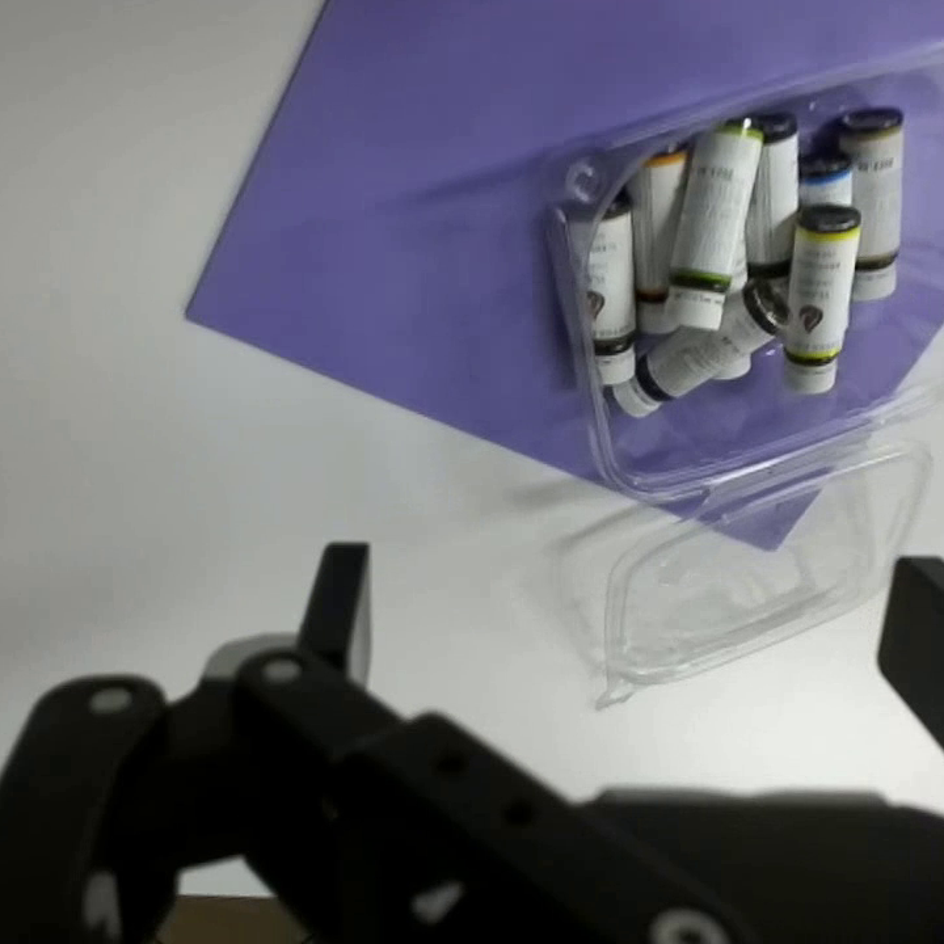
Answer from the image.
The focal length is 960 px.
Which way should a virtual pan shift the view, right or left, so that the lid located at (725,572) drifts toward the edge?
Left

If the robot was trying to centre the lid, did its aim overshoot to the left?
Yes

